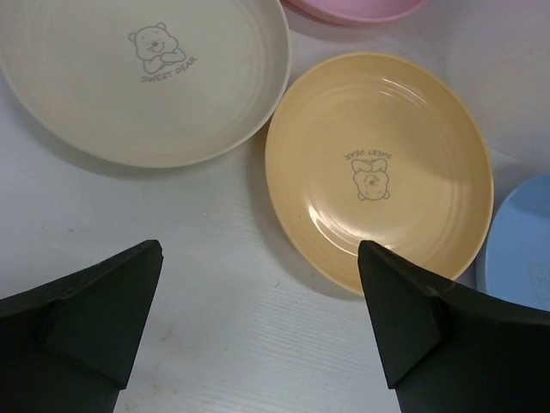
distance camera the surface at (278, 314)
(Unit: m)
0.249
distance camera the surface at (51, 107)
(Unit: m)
0.227
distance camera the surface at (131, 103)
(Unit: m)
0.245
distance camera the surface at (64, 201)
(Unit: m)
0.226
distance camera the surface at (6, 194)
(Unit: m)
0.218
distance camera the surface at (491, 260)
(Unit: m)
0.297
